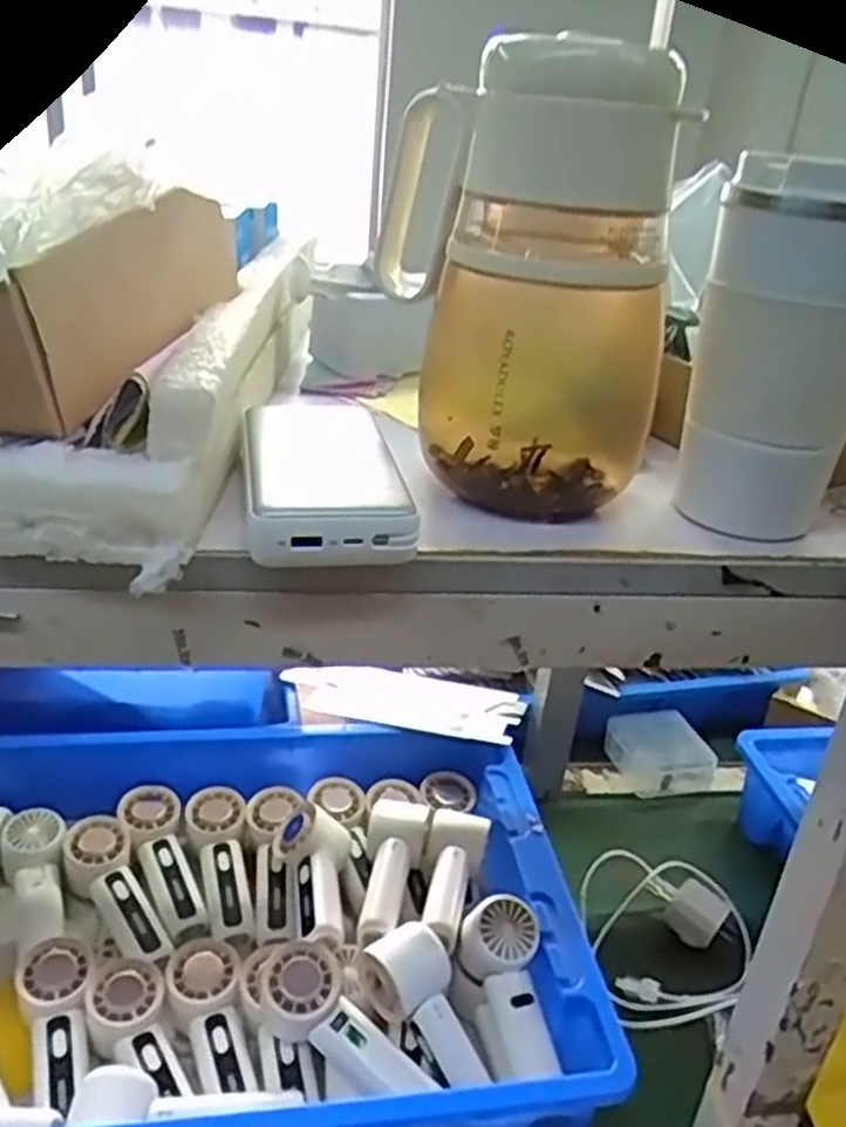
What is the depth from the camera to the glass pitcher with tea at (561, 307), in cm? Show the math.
Edge pixels: (574, 30), (490, 512)
True size parallel to the image plane: about 23.5 cm
Size in the image = sqrt((574 - 490)^2 + (512 - 30)^2) = 489 px
Focal length: about 890 px
Distance from the camera = focal length * true size / size in the image = 890 * 23.5 / 489 = 42.8 cm
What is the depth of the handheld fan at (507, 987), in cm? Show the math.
Edge pixels: (487, 896), (515, 1081)
True size parallel to the image plane: about 14.6 cm
Size in the image = sqrt((515 - 487)^2 + (1081 - 896)^2) = 187 px
Distance from the camera = focal length * true size / size in the image = 890 * 14.6 / 187 = 69.5 cm
